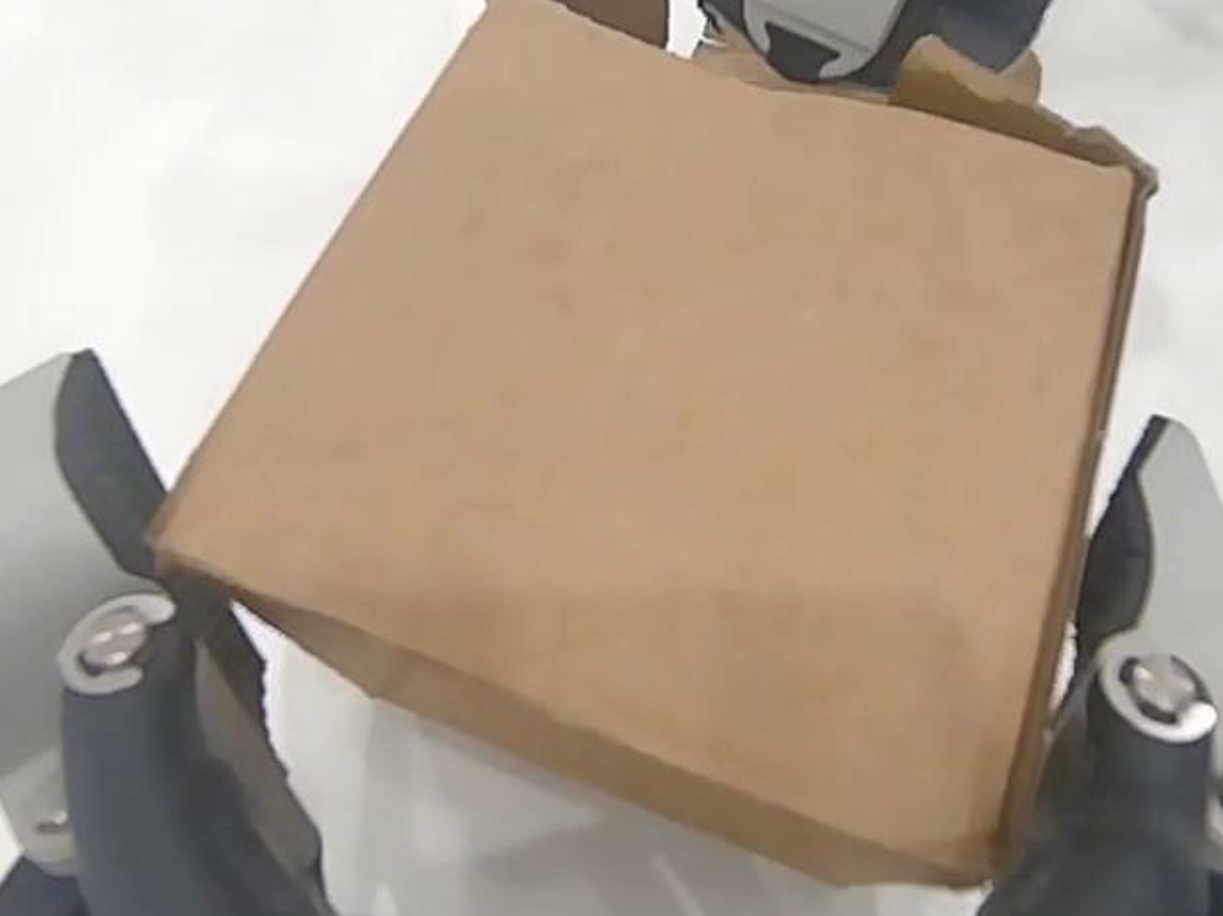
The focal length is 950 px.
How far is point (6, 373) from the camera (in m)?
0.191
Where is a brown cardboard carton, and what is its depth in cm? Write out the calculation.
Location: (710, 433)
Opposite edges: (338, 230), (1082, 533)
Apparent size = √((1082 - 338)² + (533 - 230)²) = 803 px
True size ≈ 8.7 cm
Depth = focal length × true size / apparent size = 950 × 8.7 / 803 = 10.3 cm
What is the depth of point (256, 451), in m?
0.098
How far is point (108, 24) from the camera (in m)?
0.238
